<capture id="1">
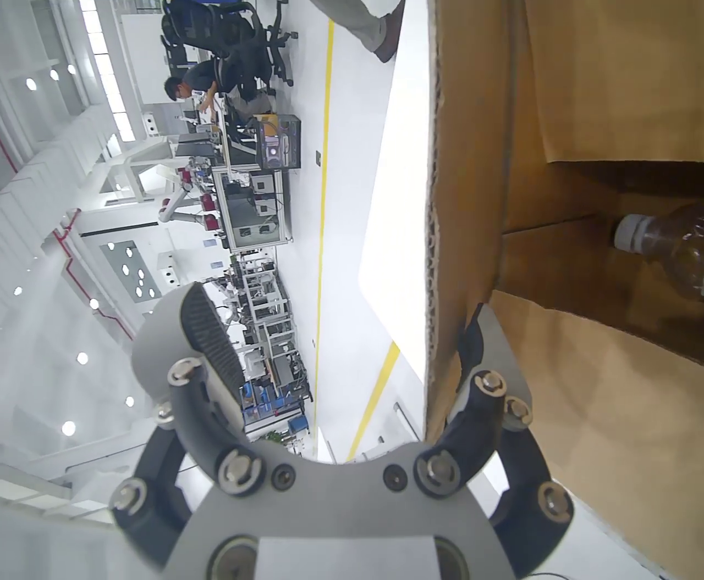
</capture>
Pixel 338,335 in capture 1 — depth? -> 2.89 m
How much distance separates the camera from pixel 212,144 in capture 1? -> 2.78 m
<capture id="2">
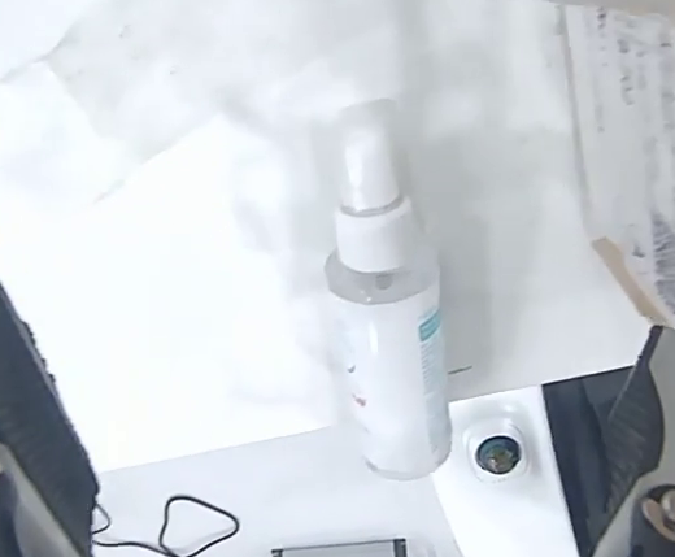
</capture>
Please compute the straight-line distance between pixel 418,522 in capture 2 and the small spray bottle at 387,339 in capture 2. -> 1.16 m
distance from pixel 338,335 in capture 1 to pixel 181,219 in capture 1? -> 2.58 m
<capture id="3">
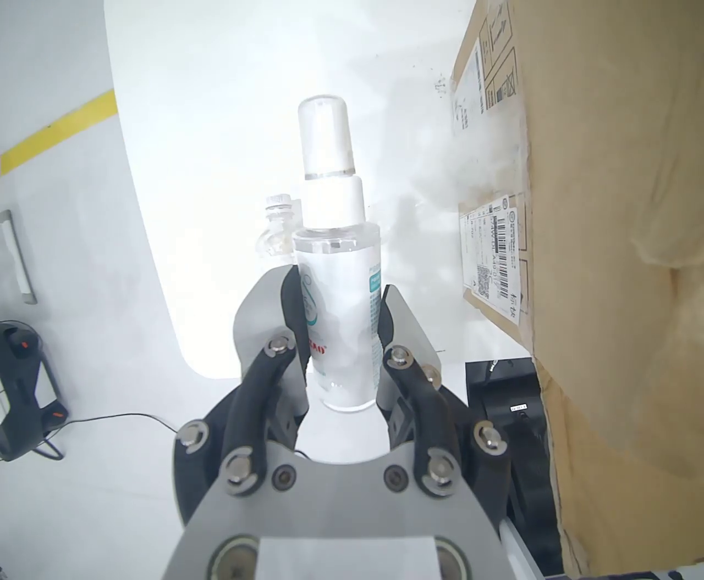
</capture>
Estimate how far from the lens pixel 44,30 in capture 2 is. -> 0.19 m
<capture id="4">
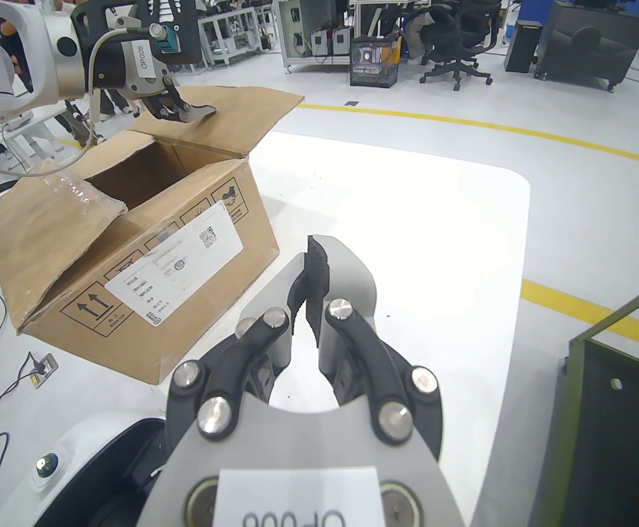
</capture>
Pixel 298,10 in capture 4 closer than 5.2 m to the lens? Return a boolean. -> true
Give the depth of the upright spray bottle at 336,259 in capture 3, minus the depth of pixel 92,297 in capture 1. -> -6.83 m
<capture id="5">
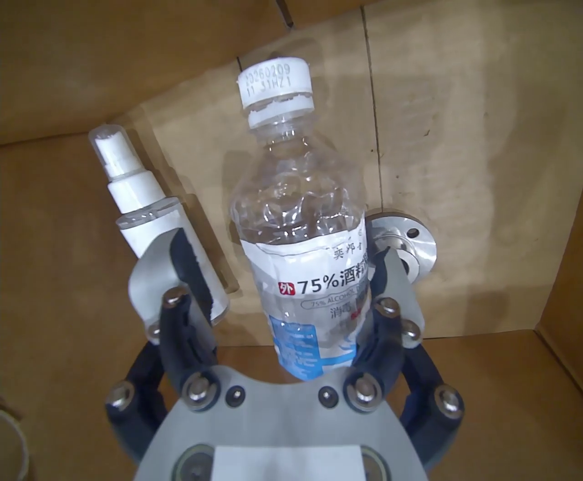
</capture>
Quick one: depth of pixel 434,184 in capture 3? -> 0.28 m
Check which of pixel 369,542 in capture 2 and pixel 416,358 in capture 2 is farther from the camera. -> pixel 369,542 in capture 2
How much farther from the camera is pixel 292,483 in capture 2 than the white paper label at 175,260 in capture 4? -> 0.95 m
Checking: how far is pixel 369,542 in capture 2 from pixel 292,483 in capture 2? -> 0.24 m
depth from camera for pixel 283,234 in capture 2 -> 0.23 m
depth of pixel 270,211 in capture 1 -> 3.35 m
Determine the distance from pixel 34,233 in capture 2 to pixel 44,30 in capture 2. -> 0.07 m
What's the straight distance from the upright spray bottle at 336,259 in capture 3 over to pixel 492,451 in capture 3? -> 0.08 m
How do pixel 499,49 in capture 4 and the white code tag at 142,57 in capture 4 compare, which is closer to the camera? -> the white code tag at 142,57 in capture 4
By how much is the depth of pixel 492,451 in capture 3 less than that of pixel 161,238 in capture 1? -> 6.92 m
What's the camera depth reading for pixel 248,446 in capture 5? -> 0.05 m
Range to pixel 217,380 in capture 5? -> 0.06 m
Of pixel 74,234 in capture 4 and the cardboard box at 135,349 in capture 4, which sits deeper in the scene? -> the cardboard box at 135,349 in capture 4
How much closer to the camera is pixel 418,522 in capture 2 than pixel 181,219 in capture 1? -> 2.14 m
